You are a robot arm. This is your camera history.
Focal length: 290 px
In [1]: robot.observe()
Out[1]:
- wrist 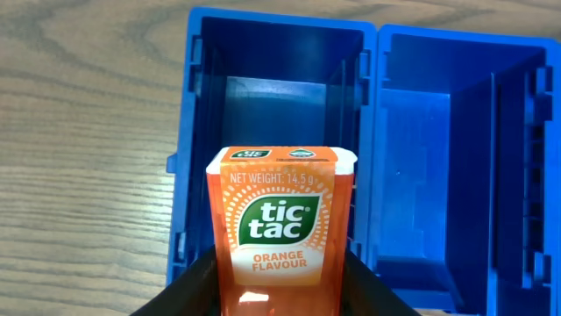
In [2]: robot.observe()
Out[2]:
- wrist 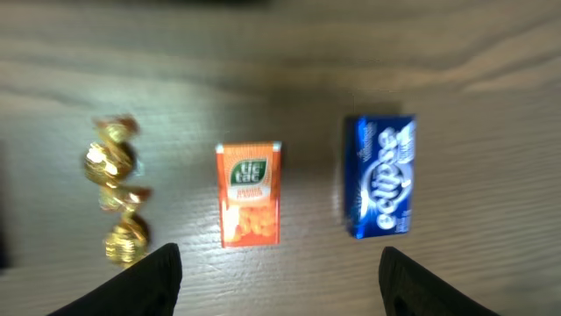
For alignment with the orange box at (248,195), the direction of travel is left.
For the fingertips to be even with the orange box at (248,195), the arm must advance 67 millimeters.
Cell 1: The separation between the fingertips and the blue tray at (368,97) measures 96 millimeters.
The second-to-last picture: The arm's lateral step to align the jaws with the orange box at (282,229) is 3 millimeters right.
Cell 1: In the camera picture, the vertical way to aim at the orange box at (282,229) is up.
